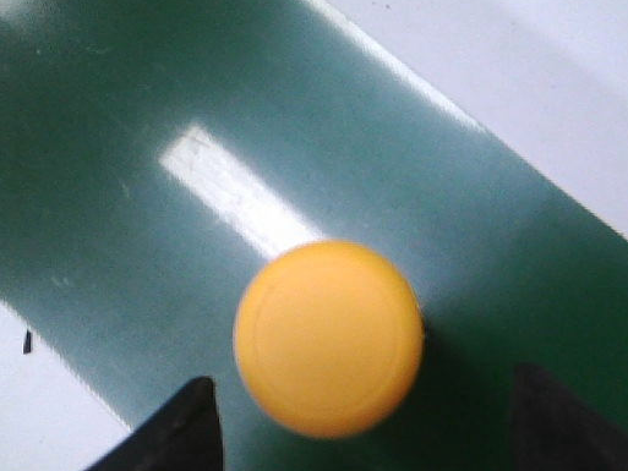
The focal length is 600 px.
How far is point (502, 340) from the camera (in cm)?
18.9
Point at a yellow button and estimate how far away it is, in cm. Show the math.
Pixel: (328, 337)
Opposite edges: (261, 270), (397, 406)
Apparent span = √((397 − 261)² + (406 − 270)²) = 192 px
Real span ≈ 4.0 cm
Depth = focal length × real span ÷ apparent span = 600 × 4.0 ÷ 192 = 12.5 cm
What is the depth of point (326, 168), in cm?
20.1
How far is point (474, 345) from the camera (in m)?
0.19
